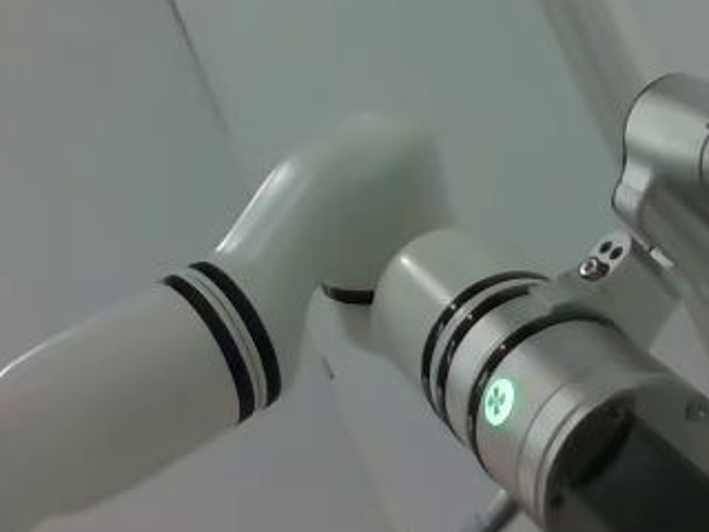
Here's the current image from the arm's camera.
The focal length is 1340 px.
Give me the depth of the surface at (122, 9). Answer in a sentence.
Looking through the camera, the surface at (122, 9) is about 1.32 m away.
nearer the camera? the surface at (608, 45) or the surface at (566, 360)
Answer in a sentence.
Looking at the surface at (608, 45) and the surface at (566, 360), the camera sits closer to the surface at (566, 360).
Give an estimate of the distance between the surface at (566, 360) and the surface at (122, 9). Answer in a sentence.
From the surface at (566, 360) to the surface at (122, 9) it is 1.04 m.
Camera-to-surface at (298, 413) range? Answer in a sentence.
The estimated depth of the surface at (298, 413) from the camera is 1.31 m.
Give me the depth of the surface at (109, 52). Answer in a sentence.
The distance from the camera to the surface at (109, 52) is 1.32 m.
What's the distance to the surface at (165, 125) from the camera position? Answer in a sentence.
From the lens, the surface at (165, 125) is about 1.31 m away.
